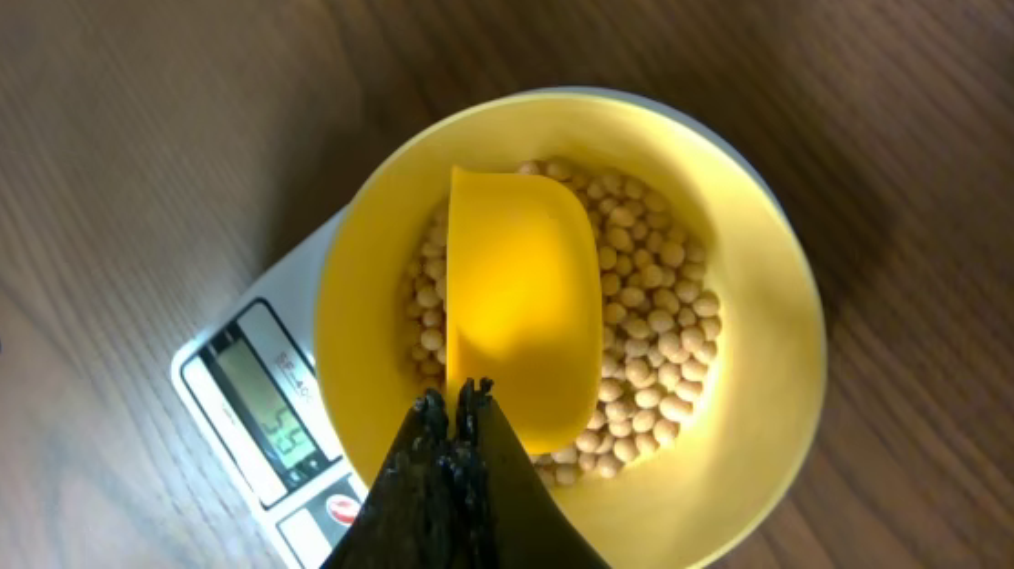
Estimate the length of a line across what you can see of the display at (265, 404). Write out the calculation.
Real span ≈ 5.3 cm
Edge pixels: (229, 347), (302, 461)
Span in pixels = √((302 - 229)² + (461 - 347)²) = 135 px
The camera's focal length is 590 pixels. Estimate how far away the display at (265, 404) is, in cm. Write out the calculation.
Depth = focal length × real span / span in pixels = 590 × 5.3 / 135 = 23.2 cm
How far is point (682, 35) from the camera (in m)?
0.21
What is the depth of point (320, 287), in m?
0.15
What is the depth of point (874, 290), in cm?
19.8
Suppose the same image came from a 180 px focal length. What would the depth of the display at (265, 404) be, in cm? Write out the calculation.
Depth = focal length × real span / span in pixels = 180 × 5.3 / 135 = 7.1 cm
